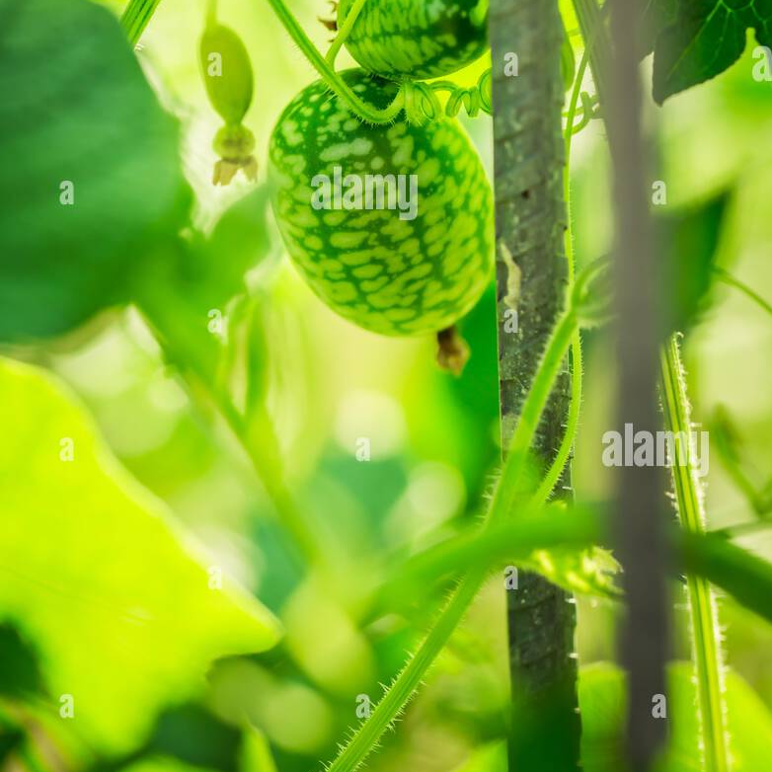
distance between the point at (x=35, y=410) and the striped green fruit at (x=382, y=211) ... 2 inches.
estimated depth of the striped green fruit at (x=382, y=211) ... 6 inches.
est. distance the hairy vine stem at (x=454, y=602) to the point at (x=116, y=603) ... 2 inches.
